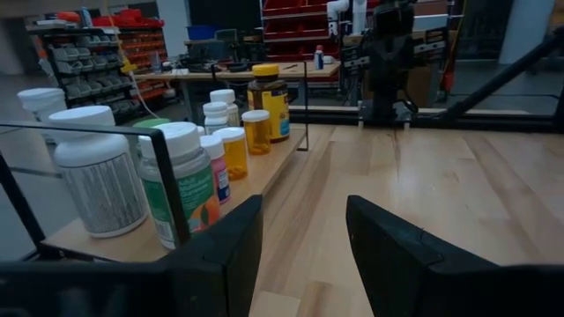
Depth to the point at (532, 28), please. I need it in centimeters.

416.9

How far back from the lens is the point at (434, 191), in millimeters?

432

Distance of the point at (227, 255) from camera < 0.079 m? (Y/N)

Y

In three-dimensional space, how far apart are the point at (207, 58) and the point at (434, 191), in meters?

2.994

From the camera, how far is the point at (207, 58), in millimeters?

3005

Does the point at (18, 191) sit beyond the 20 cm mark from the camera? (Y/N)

Y

